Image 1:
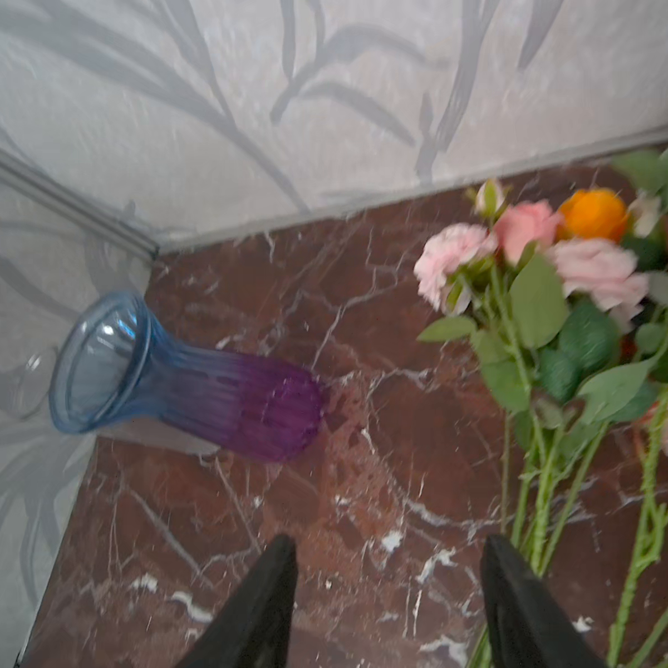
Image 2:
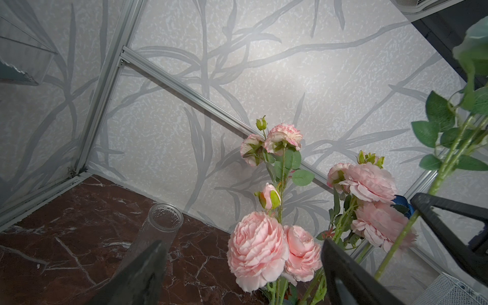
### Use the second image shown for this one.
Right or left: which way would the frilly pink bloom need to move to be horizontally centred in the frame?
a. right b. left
b.

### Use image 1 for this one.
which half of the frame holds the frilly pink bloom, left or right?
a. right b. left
a.

